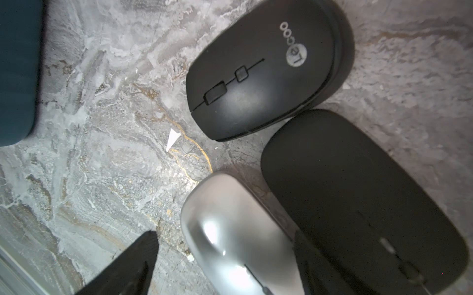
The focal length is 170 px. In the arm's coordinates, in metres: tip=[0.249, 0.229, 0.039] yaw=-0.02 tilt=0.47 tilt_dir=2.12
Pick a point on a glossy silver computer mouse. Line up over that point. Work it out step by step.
Glossy silver computer mouse: at (230, 219)
Going straight down, the gripper lands at: (232, 230)
Gap right in the picture ≈ -0.002 m
Gap up in the picture ≈ 0.006 m
Picture right, in the arm's axes = (cos(yaw), sin(yaw)) = (cos(-0.02), sin(-0.02)) = (1.000, -0.020)
Picture up, in the arm's axes = (-sin(yaw), cos(yaw)) = (0.020, 1.000)
Move = gap right * picture right + gap up * picture up = -0.002 * (1.000, -0.020) + 0.006 * (0.020, 1.000) = (-0.002, 0.006) m
Target = tip + move = (0.249, 0.229) + (-0.002, 0.006) = (0.247, 0.235) m
Distance to move = sqrt((-0.002)^2 + 0.006^2) = 0.006 m
Lined up already (within 0.02 m)? 0.006 < 0.02, so yes
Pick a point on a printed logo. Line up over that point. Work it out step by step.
Printed logo: at (296, 55)
Going straight down, the gripper lands at: (232, 230)
Gap right in the picture ≈ 0.033 m
Gap up in the picture ≈ 0.092 m
Picture right, in the arm's axes = (cos(yaw), sin(yaw)) = (cos(-0.02), sin(-0.02)) = (1.000, -0.020)
Picture up, in the arm's axes = (-sin(yaw), cos(yaw)) = (0.020, 1.000)
Move = gap right * picture right + gap up * picture up = 0.033 * (1.000, -0.020) + 0.092 * (0.020, 1.000) = (0.035, 0.091) m
Target = tip + move = (0.249, 0.229) + (0.035, 0.091) = (0.284, 0.320) m
Distance to move = sqrt(0.035^2 + 0.091^2) = 0.097 m
Lined up already (within 0.02 m)? 0.097 >= 0.02, so no
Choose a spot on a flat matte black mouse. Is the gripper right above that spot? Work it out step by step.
Flat matte black mouse: at (358, 191)
Going straight down, the gripper lands at: (232, 230)
Gap right in the picture ≈ 0.065 m
Gap up in the picture ≈ 0.030 m
Picture right, in the arm's axes = (cos(yaw), sin(yaw)) = (cos(-0.02), sin(-0.02)) = (1.000, -0.020)
Picture up, in the arm's axes = (-sin(yaw), cos(yaw)) = (0.020, 1.000)
Move = gap right * picture right + gap up * picture up = 0.065 * (1.000, -0.020) + 0.030 * (0.020, 1.000) = (0.066, 0.029) m
Target = tip + move = (0.249, 0.229) + (0.066, 0.029) = (0.315, 0.258) m
Distance to move = sqrt(0.066^2 + 0.029^2) = 0.072 m
Lined up (within 0.02 m)? 0.072 >= 0.02, so no
